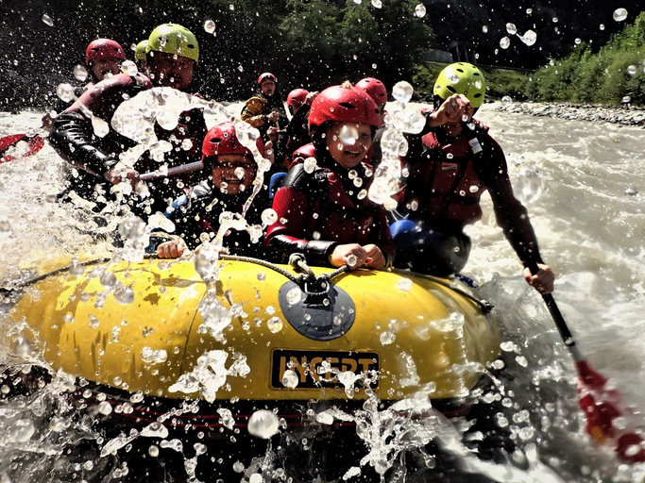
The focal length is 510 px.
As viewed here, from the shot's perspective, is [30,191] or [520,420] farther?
[30,191]

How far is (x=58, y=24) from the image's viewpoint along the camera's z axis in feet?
67.2

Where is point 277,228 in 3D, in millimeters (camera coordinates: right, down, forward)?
(-226, -63, 2547)

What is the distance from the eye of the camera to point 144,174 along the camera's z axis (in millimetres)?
3521

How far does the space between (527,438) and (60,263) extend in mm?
2650

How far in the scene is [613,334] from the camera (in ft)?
11.3

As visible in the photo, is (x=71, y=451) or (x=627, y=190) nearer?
(x=71, y=451)

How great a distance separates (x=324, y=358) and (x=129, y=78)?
2633 mm

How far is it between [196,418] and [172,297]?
498mm

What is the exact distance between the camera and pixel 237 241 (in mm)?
2898

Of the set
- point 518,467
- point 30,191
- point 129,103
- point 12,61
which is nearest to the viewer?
point 518,467

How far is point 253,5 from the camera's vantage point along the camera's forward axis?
25.8 metres

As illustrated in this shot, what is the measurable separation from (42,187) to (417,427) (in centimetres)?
371

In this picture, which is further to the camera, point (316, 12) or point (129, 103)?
point (316, 12)

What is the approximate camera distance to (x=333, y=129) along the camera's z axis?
266 cm

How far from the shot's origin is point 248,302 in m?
2.10

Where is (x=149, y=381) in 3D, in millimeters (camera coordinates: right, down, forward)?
(-677, 549, 1995)

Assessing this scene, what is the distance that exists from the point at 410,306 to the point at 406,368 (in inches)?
11.2

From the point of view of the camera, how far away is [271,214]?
8.42 ft

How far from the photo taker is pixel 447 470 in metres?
2.54

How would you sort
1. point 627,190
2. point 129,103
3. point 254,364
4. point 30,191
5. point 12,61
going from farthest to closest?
1. point 12,61
2. point 627,190
3. point 30,191
4. point 129,103
5. point 254,364

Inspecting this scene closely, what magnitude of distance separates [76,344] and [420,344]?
1455 millimetres

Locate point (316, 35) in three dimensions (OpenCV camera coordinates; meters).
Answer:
(-0.30, -10.63, 26.34)
